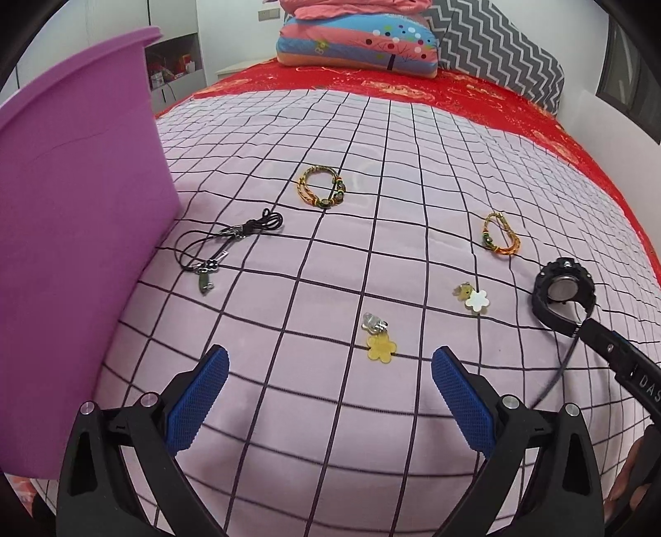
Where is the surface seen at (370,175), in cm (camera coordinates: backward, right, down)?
(-26.3, 4.4, -11.2)

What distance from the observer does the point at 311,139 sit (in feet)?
1.022

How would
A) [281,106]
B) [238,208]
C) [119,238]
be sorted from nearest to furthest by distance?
[119,238] < [238,208] < [281,106]

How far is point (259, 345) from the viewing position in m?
0.155

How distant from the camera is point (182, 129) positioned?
1.197 ft

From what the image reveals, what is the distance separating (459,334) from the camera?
16.2 cm

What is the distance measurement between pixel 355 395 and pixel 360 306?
0.200 feet

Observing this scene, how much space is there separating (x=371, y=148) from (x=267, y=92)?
399 millimetres

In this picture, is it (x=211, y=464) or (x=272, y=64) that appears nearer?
(x=211, y=464)

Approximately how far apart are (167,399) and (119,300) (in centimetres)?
14.2

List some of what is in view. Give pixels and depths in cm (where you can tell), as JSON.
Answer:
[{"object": "white flower charm", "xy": [475, 297], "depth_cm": 17.5}, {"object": "black cord necklace", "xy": [225, 243]}, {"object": "purple bin", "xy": [71, 232]}, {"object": "yellow flower charm", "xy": [381, 346], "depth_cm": 15.8}, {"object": "pink checked bedspread", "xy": [330, 255], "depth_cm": 19.6}, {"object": "orange braided bracelet", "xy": [500, 234]}]

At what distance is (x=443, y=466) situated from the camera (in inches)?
4.26

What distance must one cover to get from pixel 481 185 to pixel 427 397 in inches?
10.82

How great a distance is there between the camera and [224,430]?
0.399 feet

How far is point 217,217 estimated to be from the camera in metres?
0.216

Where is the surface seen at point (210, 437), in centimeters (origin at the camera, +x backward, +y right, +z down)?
(-11.8, -7.3, 9.7)

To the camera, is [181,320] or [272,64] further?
[272,64]

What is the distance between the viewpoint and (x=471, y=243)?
0.686ft
